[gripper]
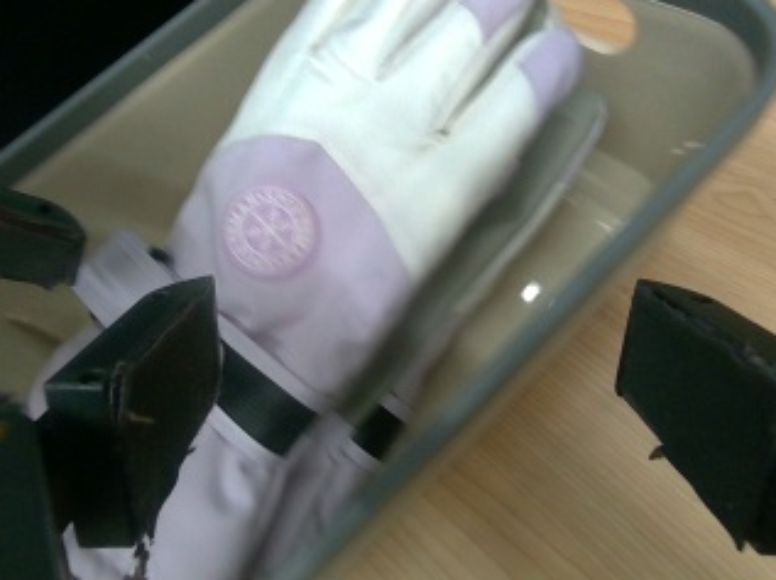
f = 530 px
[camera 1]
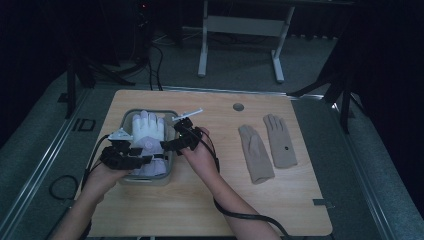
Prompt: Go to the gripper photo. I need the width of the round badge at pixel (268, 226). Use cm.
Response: 3.0

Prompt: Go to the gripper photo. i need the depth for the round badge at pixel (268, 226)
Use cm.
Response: 16.9

